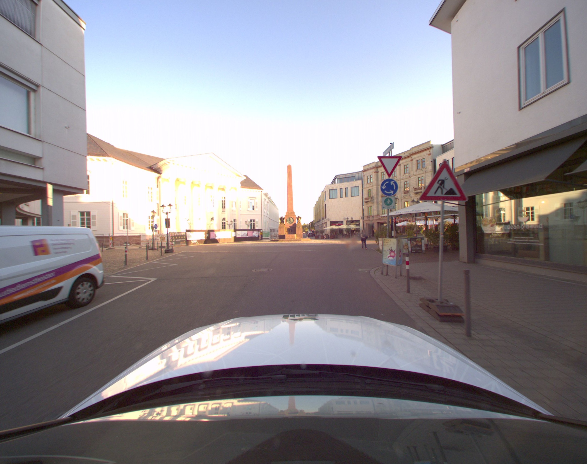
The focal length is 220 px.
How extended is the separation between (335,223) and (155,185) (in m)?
41.4

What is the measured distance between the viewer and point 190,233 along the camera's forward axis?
3517 centimetres

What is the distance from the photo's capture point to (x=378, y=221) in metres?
49.7

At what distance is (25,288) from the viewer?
3.75m

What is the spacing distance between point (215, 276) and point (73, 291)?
139 inches

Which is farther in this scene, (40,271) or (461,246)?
(461,246)

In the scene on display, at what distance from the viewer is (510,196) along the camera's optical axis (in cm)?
923

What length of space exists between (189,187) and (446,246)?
1669 inches

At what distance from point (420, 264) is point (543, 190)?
4834 millimetres

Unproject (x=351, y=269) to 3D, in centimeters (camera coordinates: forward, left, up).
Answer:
(851, -209, -149)

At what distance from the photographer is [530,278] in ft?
20.6

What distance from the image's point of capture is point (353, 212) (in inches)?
2214

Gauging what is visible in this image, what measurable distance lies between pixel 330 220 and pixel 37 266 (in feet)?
187

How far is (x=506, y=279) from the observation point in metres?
6.33

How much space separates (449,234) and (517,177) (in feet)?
26.8

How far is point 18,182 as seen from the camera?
796 centimetres

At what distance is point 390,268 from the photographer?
8.70m

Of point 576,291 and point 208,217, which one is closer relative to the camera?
point 576,291

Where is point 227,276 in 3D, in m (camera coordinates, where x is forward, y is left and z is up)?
(7.62, 2.45, -1.55)

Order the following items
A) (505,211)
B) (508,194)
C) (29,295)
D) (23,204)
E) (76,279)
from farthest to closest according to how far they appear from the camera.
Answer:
1. (505,211)
2. (23,204)
3. (508,194)
4. (76,279)
5. (29,295)

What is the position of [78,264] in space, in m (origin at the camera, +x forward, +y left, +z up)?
(4.83, 4.83, -0.74)

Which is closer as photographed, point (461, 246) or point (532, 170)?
point (532, 170)

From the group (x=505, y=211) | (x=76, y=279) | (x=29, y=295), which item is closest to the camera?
(x=29, y=295)
